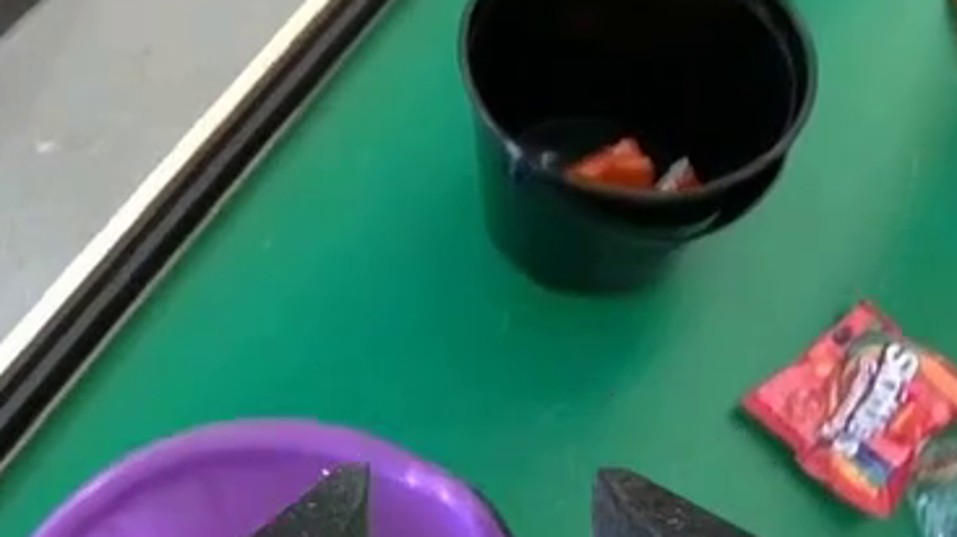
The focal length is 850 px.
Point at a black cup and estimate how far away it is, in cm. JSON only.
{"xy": [637, 35], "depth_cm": 41.6}
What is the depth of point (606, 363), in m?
0.41
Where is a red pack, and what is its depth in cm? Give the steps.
Location: (867, 397)
Edge pixels: (810, 347), (916, 451)
Span in pixels = sqrt((916 - 810)**2 + (451 - 347)**2) = 148 px
Real span ~ 6.5 cm
Distance from the camera = focal length * real span / span in pixels = 850 * 6.5 / 148 = 37.3 cm
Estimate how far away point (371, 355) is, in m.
0.42
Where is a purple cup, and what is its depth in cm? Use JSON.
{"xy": [202, 512], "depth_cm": 28.6}
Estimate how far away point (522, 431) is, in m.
0.40
